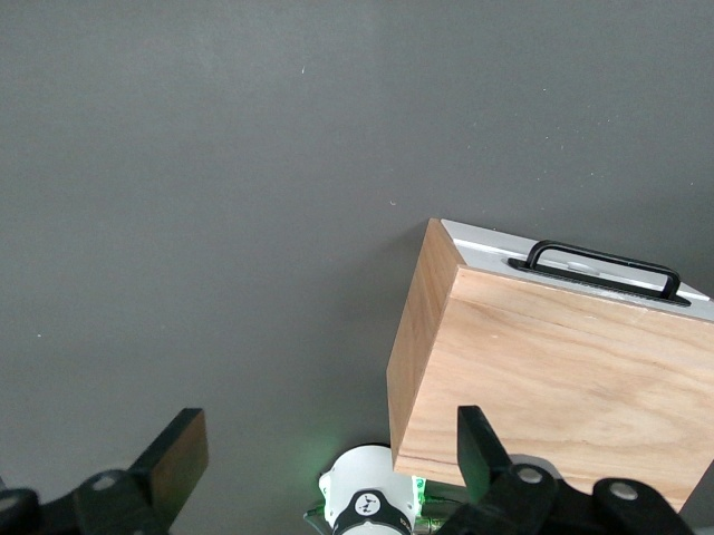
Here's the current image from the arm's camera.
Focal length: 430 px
Need the farther of the spot at (362, 497) and the cabinet @ (558, 380) from the camera.

the spot at (362, 497)

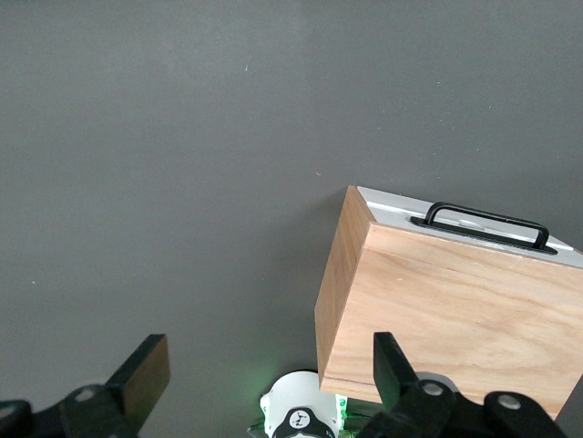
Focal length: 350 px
Need the farther of the cabinet @ (455, 302) and the spot at (173, 422) from the camera.

the spot at (173, 422)

